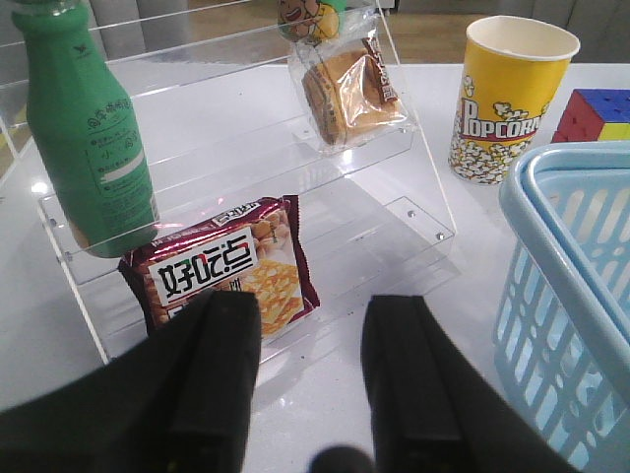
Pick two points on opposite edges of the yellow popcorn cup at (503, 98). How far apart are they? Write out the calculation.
Real size ≈ 10.1 cm
Edges: (461, 77), (541, 118)
Apparent size = sqrt((541 - 461)^2 + (118 - 77)^2) = 90 px
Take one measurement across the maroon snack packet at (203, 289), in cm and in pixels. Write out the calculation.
Real size ≈ 13.5 cm
Edges: (144, 311), (303, 254)
Apparent size = sqrt((303 - 144)^2 + (311 - 254)^2) = 169 px
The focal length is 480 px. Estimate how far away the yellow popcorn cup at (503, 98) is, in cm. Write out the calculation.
Distance = focal length * real size / apparent size = 480 * 10.1 / 90 = 53.9 cm
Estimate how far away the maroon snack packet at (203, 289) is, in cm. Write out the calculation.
Distance = focal length * real size / apparent size = 480 * 13.5 / 169 = 38.3 cm
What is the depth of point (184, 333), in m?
0.093
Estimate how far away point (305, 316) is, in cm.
45.6
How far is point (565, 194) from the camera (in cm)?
36.5
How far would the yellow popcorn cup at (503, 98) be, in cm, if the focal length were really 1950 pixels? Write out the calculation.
Distance = focal length * real size / apparent size = 1950 * 10.1 / 90 = 218.8 cm
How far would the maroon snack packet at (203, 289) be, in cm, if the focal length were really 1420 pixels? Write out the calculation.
Distance = focal length * real size / apparent size = 1420 * 13.5 / 169 = 113.4 cm
